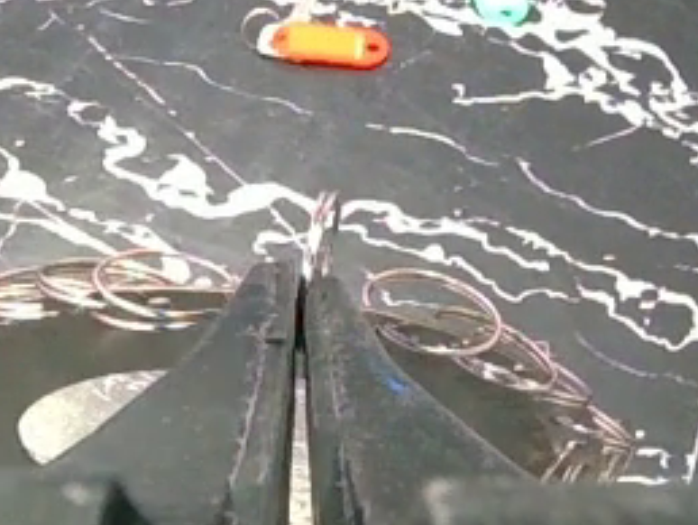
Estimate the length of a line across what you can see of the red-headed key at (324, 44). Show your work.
Physical size ~ 5.7 cm
Edge pixels: (258, 39), (390, 49)
Apparent size = sqrt((390 - 258)**2 + (49 - 39)**2) = 132 px
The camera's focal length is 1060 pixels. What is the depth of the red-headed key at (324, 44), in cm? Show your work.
Depth = focal length * physical size / apparent size = 1060 * 5.7 / 132 = 45.8 cm
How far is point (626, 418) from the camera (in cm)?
33.8
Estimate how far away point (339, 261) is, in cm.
37.9
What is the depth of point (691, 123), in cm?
42.9
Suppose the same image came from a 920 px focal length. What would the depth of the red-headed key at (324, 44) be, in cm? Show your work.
Depth = focal length * physical size / apparent size = 920 * 5.7 / 132 = 39.7 cm
